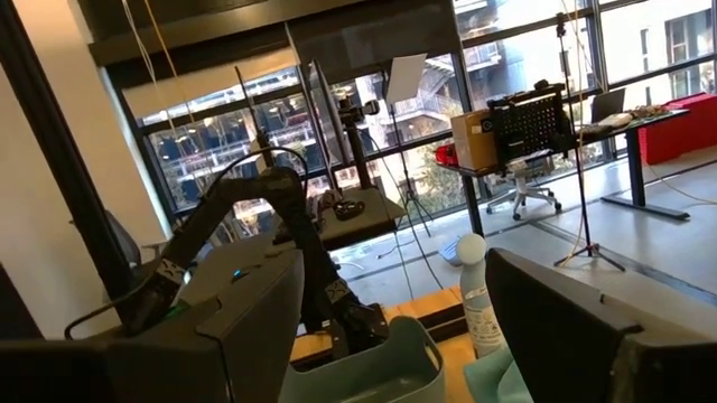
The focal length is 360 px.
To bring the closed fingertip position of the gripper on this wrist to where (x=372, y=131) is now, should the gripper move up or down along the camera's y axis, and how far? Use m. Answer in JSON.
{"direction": "up", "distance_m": 0.711}

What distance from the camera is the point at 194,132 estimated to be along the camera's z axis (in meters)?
3.448

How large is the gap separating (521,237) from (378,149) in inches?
61.83

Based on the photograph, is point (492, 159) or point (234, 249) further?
point (492, 159)

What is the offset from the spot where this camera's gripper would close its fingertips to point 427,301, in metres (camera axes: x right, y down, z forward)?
(0.138, 0.222, 0.758)

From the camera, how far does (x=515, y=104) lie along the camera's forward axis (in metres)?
2.232

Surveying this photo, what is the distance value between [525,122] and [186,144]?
2.974 meters

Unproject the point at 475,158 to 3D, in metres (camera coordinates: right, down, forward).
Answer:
(0.733, -0.284, 2.414)

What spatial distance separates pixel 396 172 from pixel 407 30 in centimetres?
137.7

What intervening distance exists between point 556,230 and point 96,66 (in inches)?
164.20

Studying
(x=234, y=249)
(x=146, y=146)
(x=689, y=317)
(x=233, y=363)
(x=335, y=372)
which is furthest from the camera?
(x=146, y=146)

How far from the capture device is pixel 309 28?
337.2cm

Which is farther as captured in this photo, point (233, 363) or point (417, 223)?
point (417, 223)

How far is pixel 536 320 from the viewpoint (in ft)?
0.263

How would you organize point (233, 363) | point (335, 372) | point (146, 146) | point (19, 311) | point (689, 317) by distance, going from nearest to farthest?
point (233, 363) → point (335, 372) → point (689, 317) → point (19, 311) → point (146, 146)

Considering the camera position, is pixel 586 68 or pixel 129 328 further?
pixel 586 68

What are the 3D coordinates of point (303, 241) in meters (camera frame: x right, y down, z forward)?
(-0.112, 0.073, 0.655)

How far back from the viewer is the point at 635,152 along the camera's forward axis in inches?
115.15

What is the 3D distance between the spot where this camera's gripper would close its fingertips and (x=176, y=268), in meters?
0.540

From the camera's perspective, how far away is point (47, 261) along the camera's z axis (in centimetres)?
277.8

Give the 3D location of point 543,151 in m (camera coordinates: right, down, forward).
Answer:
(1.152, -0.319, 2.332)

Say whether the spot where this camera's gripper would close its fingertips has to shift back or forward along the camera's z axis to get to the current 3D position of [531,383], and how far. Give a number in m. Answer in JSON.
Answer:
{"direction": "back", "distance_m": 0.026}

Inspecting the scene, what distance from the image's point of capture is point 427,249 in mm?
3318

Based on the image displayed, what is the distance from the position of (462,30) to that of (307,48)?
1.517m

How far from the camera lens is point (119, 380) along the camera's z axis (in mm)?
37

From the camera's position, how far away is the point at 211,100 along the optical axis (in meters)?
3.408

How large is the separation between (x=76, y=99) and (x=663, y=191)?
512.7 cm
